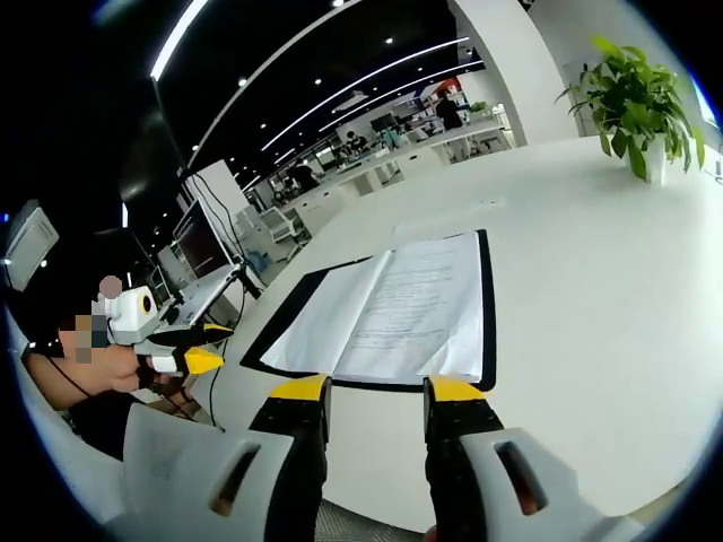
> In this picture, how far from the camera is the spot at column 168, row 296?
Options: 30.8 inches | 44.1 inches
44.1 inches
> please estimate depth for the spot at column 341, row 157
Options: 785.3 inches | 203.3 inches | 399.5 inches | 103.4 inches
203.3 inches
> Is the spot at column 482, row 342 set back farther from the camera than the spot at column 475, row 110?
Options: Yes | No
No
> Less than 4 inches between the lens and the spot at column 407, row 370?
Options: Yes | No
No
